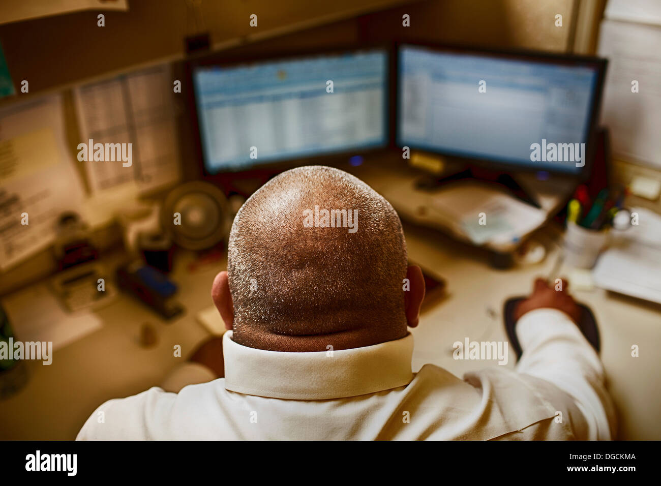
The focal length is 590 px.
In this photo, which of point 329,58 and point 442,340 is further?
point 329,58

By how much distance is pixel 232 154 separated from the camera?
1348 mm

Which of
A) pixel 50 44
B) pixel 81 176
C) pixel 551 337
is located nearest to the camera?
pixel 50 44

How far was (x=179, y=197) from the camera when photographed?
4.25 feet

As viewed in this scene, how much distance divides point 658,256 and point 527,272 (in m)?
0.27

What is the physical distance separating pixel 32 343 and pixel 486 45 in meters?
1.14

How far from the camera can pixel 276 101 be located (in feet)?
4.37

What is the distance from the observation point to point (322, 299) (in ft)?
2.19

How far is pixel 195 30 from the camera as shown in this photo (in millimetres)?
1046

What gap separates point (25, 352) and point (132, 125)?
1.68 feet

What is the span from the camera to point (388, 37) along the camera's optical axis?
64.1 inches

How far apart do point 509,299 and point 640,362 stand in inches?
10.2

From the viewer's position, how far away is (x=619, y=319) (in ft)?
3.78

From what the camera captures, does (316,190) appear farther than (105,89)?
No

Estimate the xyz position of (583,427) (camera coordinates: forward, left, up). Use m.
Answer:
(0.84, -0.36, -0.26)

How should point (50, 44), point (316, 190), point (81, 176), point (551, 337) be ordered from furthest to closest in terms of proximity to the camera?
point (81, 176) > point (551, 337) > point (50, 44) > point (316, 190)

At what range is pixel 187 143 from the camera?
55.2 inches

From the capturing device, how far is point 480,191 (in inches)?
56.8

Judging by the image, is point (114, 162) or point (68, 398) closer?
point (68, 398)

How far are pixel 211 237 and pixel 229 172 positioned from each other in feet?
0.52

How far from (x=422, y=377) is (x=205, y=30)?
2.37ft

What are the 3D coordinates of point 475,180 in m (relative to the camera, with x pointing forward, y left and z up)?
(1.49, -0.37, 0.16)

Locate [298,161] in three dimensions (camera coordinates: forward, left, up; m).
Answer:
(1.42, 0.08, 0.19)
